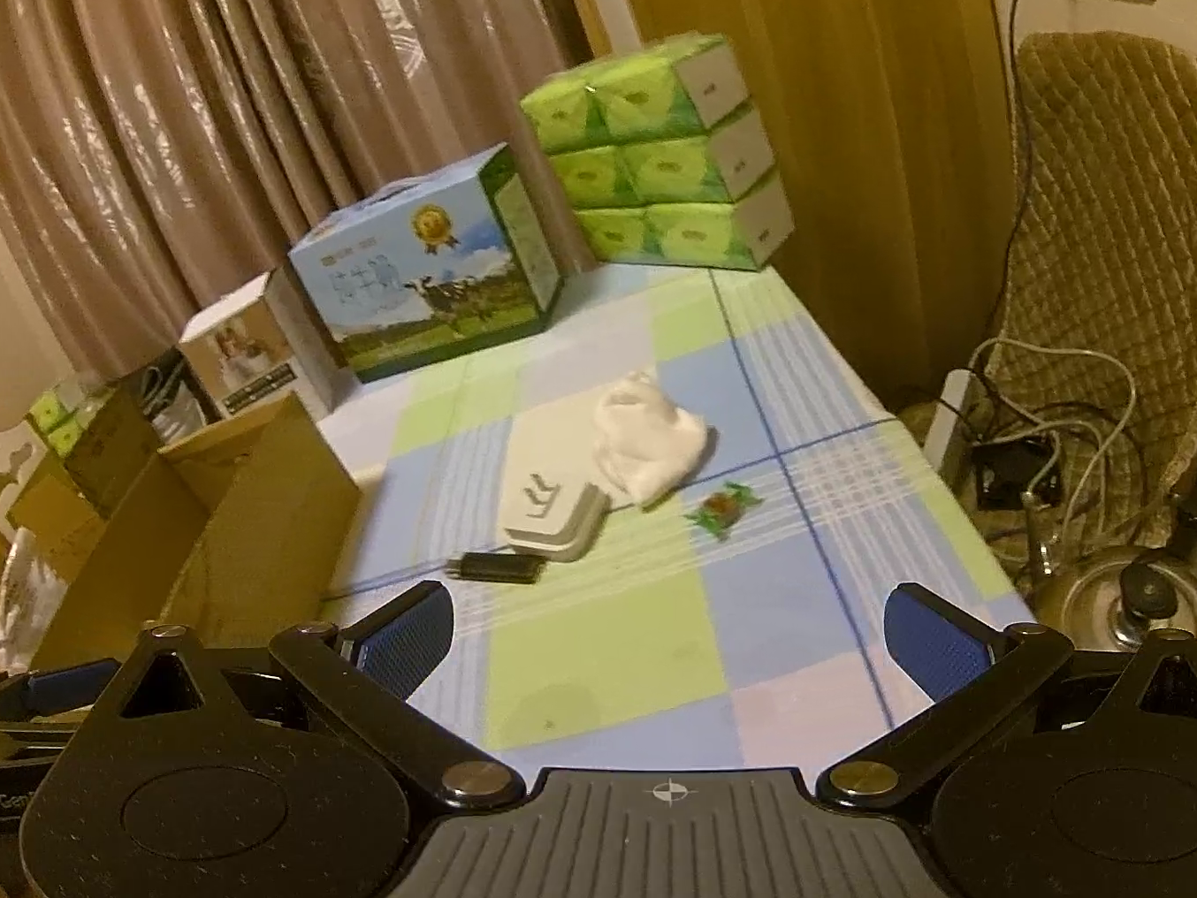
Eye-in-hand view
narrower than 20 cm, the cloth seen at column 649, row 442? yes
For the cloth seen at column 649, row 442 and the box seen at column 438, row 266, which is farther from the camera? box
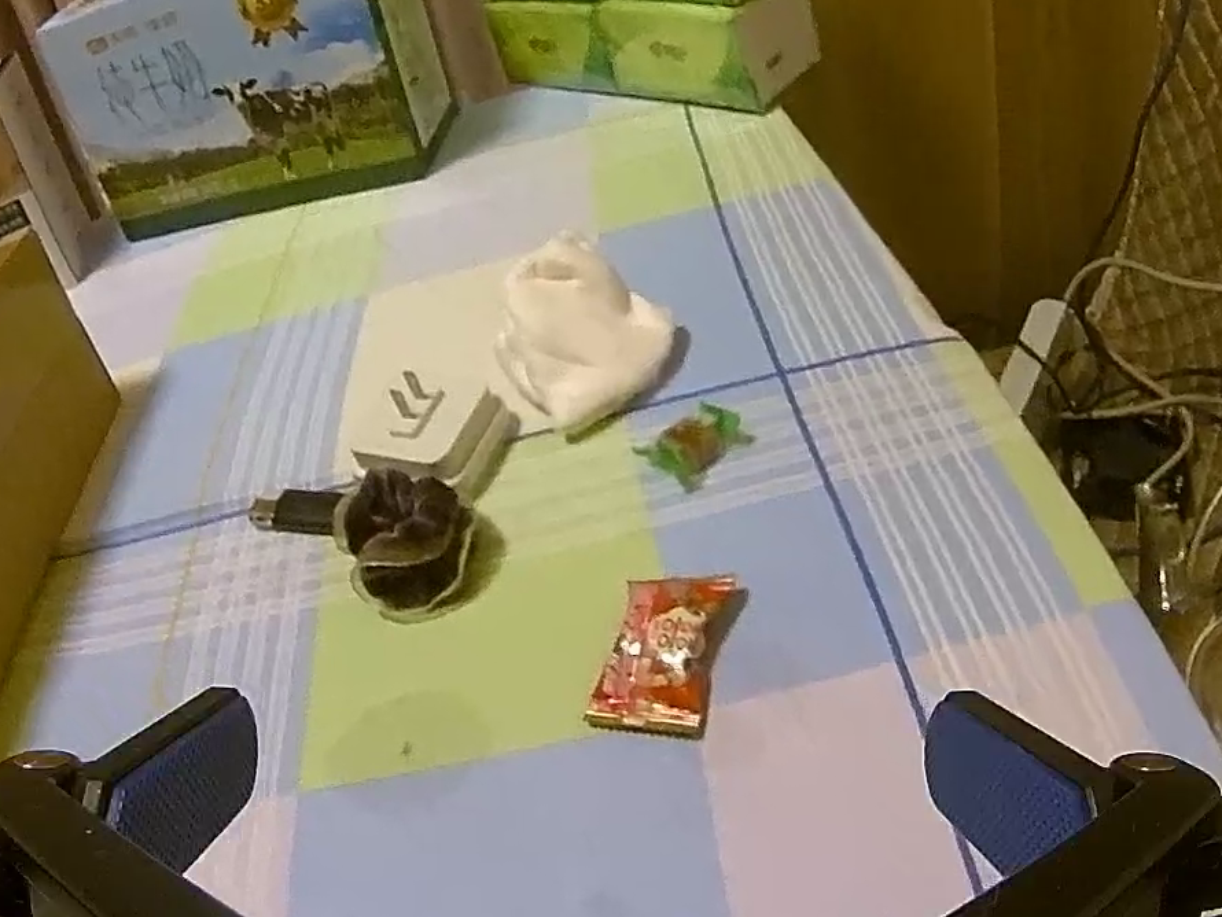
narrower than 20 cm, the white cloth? yes
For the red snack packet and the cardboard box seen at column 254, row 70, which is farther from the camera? cardboard box
